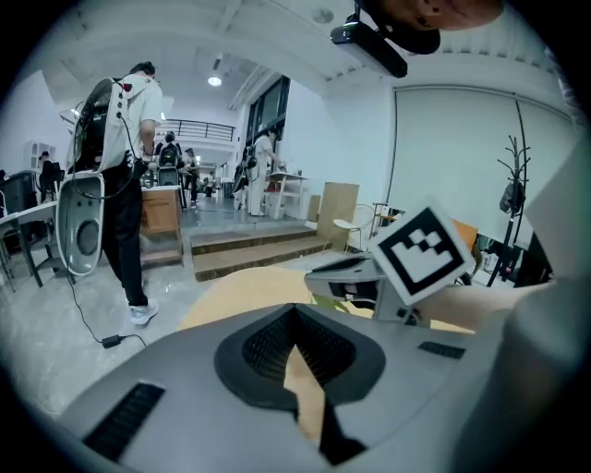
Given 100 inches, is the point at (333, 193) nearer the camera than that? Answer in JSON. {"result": true}
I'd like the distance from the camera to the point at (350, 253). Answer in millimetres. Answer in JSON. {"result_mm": 1989}
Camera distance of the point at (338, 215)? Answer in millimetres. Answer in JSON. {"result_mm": 2094}
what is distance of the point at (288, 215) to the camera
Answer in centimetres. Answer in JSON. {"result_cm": 277.8}
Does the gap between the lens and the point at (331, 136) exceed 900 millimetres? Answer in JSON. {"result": true}
